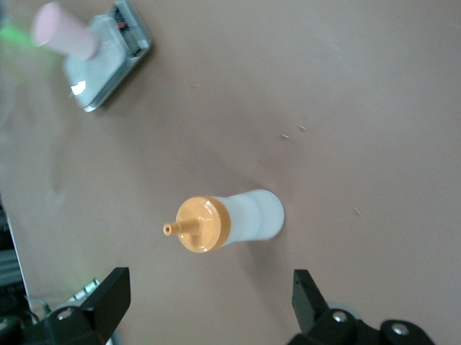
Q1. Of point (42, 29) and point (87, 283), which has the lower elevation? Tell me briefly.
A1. It's point (87, 283).

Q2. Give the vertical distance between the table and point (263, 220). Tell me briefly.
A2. It's 5.8 centimetres up.

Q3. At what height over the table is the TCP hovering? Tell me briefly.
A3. The tips are 23.4 centimetres up.

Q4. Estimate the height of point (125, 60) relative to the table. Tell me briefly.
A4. It's 3.0 centimetres up.

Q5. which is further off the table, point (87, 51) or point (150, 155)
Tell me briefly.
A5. Point (87, 51) is higher.

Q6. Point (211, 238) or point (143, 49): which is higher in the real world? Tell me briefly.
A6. It's point (211, 238).

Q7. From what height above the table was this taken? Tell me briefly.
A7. It's 37.6 centimetres up.

